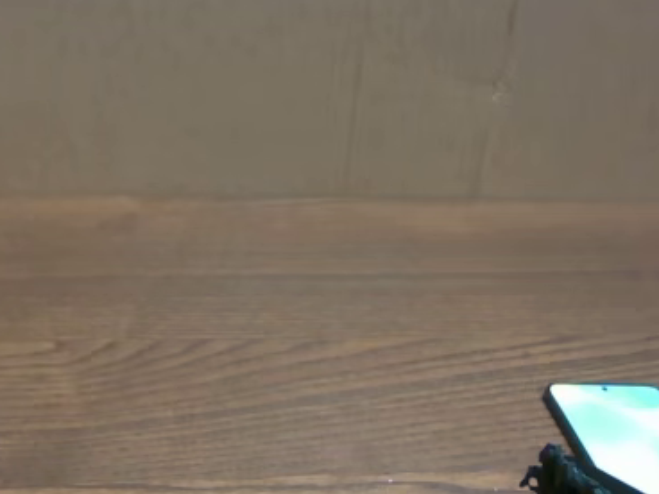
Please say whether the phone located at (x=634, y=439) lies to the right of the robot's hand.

yes

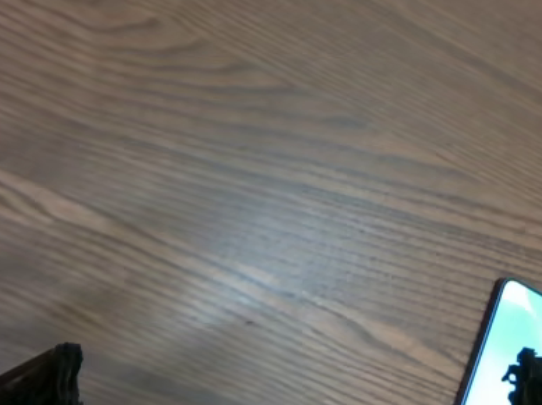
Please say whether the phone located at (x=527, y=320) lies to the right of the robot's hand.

yes

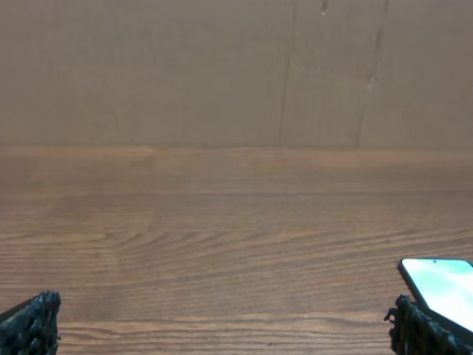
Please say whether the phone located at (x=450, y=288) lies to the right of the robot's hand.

yes

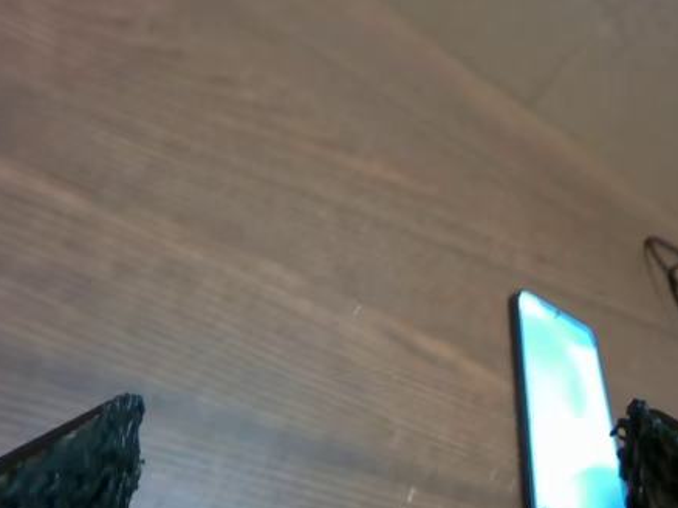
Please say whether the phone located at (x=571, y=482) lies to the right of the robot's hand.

yes

